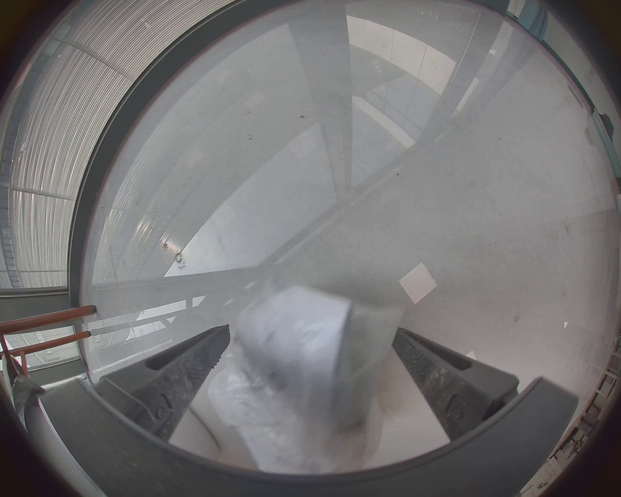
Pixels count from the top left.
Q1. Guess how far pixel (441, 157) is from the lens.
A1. Approx. 109 mm

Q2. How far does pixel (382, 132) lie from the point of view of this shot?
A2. Approx. 122 mm

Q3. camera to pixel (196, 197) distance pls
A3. Approx. 153 mm

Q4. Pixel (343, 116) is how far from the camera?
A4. Approx. 130 mm

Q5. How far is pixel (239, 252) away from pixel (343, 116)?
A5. Approx. 156 mm

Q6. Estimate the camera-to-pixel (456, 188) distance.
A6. Approx. 105 mm

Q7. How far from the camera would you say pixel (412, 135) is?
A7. Approx. 115 mm

